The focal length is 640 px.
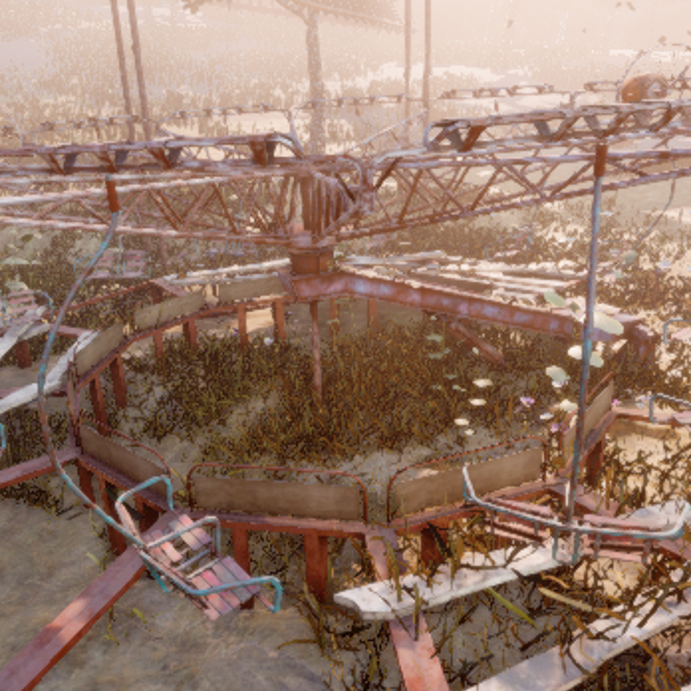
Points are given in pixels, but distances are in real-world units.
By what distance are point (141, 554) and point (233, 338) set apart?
7.62 metres

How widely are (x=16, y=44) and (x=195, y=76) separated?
1805cm

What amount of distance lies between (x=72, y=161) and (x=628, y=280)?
1163 centimetres

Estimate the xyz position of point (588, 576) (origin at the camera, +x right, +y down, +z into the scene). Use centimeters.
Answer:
(212, 206, 605)

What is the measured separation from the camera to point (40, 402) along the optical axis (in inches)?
125

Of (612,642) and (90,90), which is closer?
(612,642)

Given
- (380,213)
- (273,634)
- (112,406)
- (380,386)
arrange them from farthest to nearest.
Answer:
1. (380,213)
2. (112,406)
3. (380,386)
4. (273,634)

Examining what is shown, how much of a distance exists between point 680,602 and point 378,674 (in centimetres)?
213

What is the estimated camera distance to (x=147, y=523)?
6.12m

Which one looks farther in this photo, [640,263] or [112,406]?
[640,263]

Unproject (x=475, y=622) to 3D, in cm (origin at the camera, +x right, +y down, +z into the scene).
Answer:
(104, 230, 552)

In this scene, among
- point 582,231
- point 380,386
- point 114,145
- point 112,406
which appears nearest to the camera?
point 114,145

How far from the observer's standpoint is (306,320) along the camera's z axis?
14.1 m

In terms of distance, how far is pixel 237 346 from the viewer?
1218 cm

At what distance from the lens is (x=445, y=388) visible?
29.9 ft

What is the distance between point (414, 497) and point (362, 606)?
1201 mm

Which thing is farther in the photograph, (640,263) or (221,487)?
(640,263)

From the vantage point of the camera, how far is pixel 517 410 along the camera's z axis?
8.46m

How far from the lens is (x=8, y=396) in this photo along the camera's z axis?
7.69 metres

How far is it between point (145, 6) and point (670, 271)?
67.9 meters

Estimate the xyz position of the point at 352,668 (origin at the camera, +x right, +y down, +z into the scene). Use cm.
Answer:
(2, 251, 507)

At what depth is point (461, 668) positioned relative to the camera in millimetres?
4877

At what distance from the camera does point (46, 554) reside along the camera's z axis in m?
7.02
